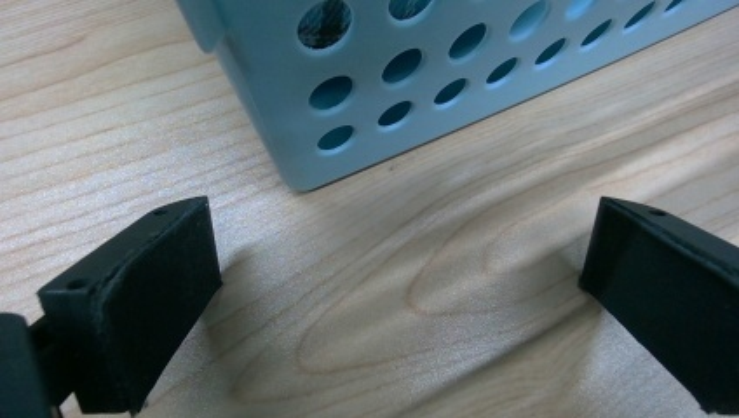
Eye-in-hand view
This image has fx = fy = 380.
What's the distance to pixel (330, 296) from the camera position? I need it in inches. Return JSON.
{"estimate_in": 4.3}
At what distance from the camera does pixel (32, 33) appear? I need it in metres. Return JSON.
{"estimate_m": 0.148}
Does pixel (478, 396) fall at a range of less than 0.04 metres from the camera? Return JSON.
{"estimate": false}
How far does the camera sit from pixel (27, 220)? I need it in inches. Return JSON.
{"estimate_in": 4.6}
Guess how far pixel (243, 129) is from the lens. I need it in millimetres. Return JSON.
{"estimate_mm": 130}
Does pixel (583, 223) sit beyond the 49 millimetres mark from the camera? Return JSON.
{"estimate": true}
